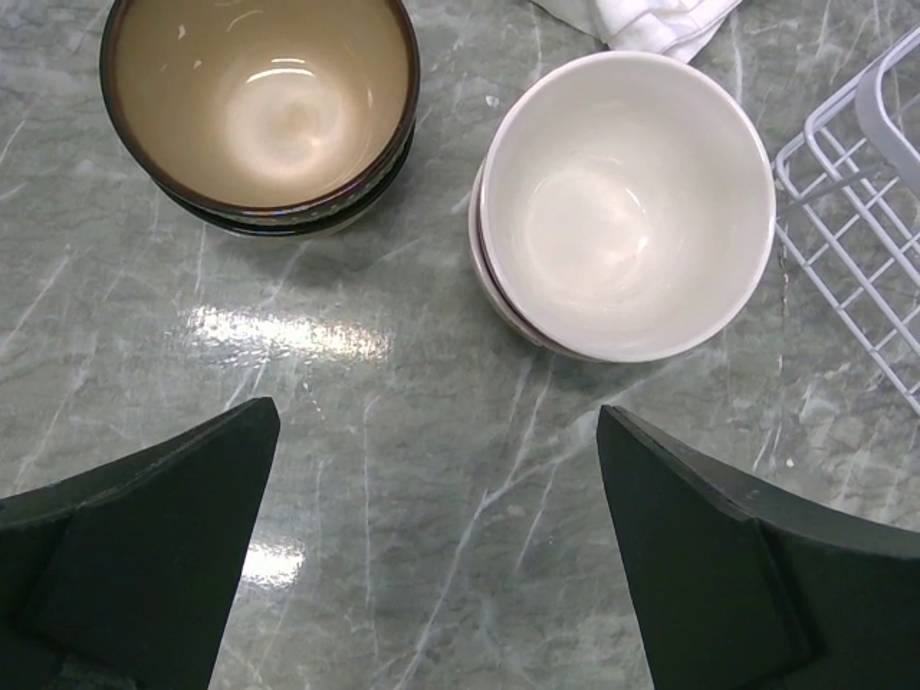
After turning this image 90 degrees to the left, is the tan dark-rimmed bowl at pixel (266,111) in the bottom or top half?
Bottom
Gust hitting the white bowl at pixel (627,212) on its centre-facing side: would it move right or left in the photo?
Right
